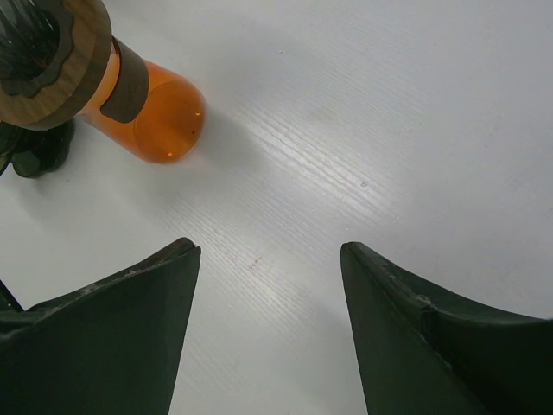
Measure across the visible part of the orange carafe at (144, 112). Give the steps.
Real span: about 7.4 cm
Edges: (127, 148), (166, 70)
Apparent span = sqrt((166 - 127)^2 + (148 - 70)^2) = 87 px
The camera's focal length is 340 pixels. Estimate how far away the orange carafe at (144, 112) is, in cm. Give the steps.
Distance = focal length * real span / apparent span = 340 * 7.4 / 87 = 28.9 cm
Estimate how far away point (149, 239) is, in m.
0.331
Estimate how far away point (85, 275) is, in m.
0.351
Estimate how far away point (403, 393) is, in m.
0.081
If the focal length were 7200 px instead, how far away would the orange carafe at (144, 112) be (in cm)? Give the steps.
Distance = focal length * real span / apparent span = 7200 * 7.4 / 87 = 612.4 cm
